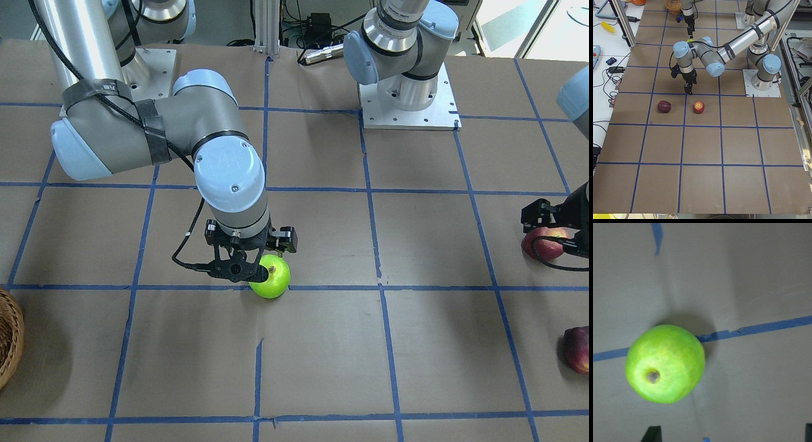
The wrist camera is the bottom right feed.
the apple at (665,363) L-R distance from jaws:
Left 0.054 metres
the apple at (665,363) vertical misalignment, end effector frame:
Up 0.038 metres
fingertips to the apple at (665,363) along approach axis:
0.042 metres
